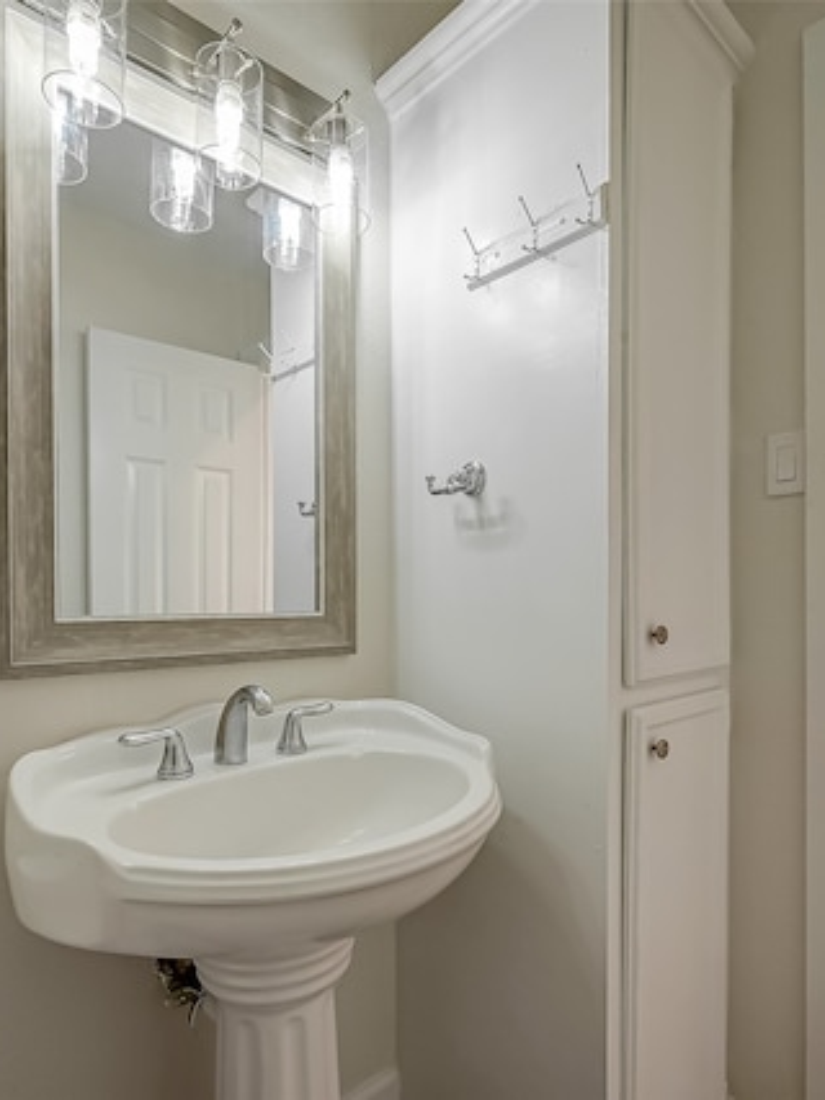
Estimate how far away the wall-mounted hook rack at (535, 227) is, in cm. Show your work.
Edge pixels: (467, 261), (609, 185)
Real size ~ 26.3 cm
Size in the image = sqrt((609 - 467)**2 + (261 - 185)**2) = 161 px
Focal length ~ 680 px
Distance from the camera = focal length * real size / size in the image = 680 * 26.3 / 161 = 111.1 cm
